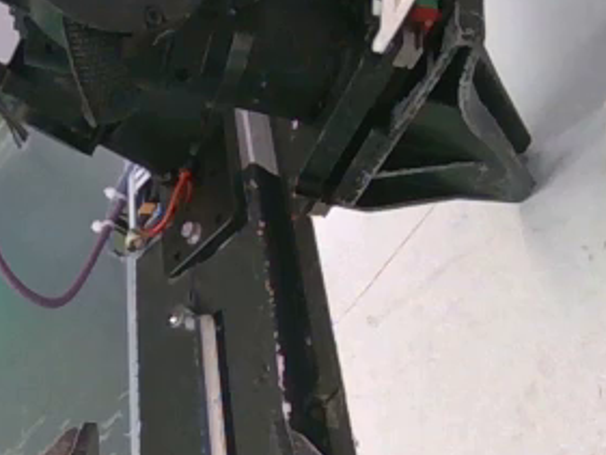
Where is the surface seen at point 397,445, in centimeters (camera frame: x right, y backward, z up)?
(3.9, -39.2, -9.2)

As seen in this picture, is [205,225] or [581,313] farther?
[205,225]

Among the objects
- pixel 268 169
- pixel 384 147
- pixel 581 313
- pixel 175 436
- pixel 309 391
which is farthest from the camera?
pixel 268 169

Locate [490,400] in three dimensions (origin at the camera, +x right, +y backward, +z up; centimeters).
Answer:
(7.2, -36.8, -6.8)

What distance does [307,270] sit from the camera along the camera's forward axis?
0.497 metres

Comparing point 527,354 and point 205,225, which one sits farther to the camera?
point 205,225

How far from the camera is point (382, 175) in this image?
373mm

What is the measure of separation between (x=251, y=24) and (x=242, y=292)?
0.238m

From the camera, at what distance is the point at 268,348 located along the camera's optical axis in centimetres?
48.2

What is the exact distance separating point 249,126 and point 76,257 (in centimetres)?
21.1

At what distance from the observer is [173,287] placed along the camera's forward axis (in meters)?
0.577

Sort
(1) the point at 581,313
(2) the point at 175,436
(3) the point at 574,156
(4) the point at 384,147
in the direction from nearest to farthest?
1. (4) the point at 384,147
2. (1) the point at 581,313
3. (3) the point at 574,156
4. (2) the point at 175,436

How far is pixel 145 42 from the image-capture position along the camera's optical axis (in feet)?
0.794

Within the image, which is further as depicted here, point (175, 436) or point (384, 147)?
point (175, 436)

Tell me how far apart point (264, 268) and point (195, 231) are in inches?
2.92

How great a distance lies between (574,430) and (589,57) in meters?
0.159

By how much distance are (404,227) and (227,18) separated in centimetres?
17.4

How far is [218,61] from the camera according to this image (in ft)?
1.015

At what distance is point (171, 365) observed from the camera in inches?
21.39

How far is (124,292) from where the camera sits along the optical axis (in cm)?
62.6

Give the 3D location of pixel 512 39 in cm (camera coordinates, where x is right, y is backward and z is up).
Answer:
(9.3, -45.0, 8.4)

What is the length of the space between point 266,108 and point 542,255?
5.10 inches

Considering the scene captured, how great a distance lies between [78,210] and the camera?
74.4cm
